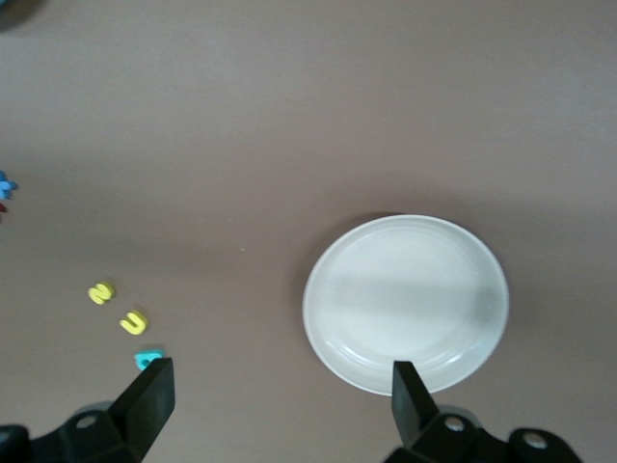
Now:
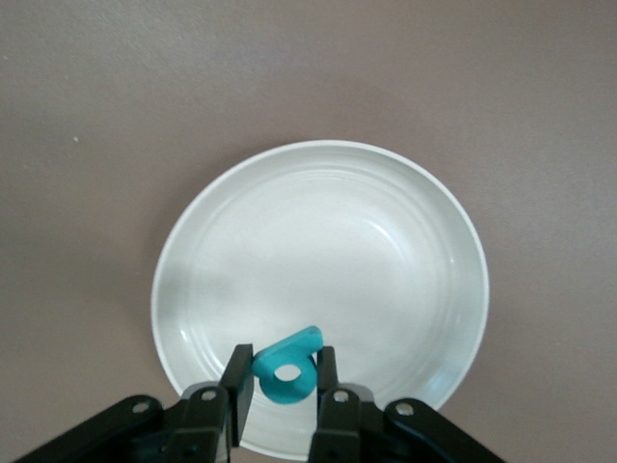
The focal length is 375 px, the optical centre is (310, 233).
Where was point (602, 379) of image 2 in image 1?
out of view
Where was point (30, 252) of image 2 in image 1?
[237, 311]
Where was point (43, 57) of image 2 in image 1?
[218, 214]
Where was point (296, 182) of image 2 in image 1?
[365, 241]
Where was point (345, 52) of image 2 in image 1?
[373, 158]
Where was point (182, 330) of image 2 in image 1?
[325, 335]
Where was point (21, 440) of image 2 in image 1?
[258, 405]
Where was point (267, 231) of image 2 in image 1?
[357, 271]
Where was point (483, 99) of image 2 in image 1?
[471, 155]
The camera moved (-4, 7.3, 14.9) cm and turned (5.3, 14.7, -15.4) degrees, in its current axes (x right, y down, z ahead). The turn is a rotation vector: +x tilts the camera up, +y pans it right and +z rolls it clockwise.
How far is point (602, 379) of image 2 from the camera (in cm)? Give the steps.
In image 1: out of view, so can't triangulate
Depth by eye ≈ 27.6 cm
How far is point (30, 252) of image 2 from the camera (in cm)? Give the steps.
In image 1: (237, 311)
Lens distortion: small
With the camera's turn undone = (237, 311) rotated by (-5.3, -14.7, 15.4) degrees = (101, 318)
Shift in x = 101 - 30 = 71 px
Pixels from centre = 101 - 310 = -209 px
Depth = (focal length × move right - pixels from centre × move ahead) / shift = (375 × (-4) - (-209) × 14.9) / 71 = (-1500 - (-3114.1)) / 71 = 1614.1 / 71 = 22.7 cm
